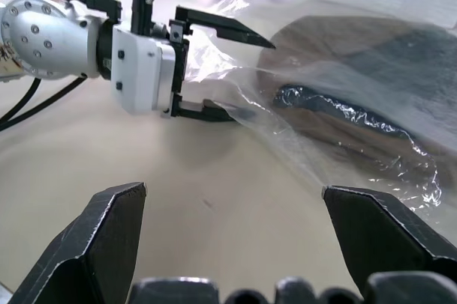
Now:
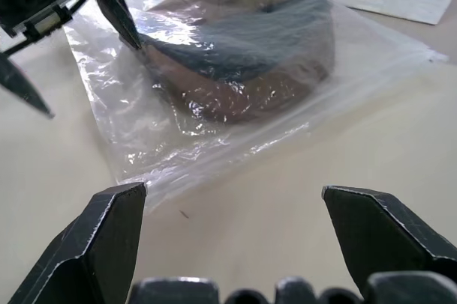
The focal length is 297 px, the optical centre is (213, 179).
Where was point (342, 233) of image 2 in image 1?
on the gripper
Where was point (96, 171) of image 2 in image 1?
[124, 157]
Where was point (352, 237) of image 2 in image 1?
on the gripper
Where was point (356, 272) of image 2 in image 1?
on the gripper
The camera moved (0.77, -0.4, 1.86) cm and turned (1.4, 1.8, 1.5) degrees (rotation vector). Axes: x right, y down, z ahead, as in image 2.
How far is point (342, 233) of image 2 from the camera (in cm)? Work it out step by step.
Same point in image 1: it moves with the camera, so can't triangulate
Estimated depth ~ 9.1 cm
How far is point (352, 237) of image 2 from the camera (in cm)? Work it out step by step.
Same point in image 1: it moves with the camera, so can't triangulate
Estimated depth ~ 8.5 cm
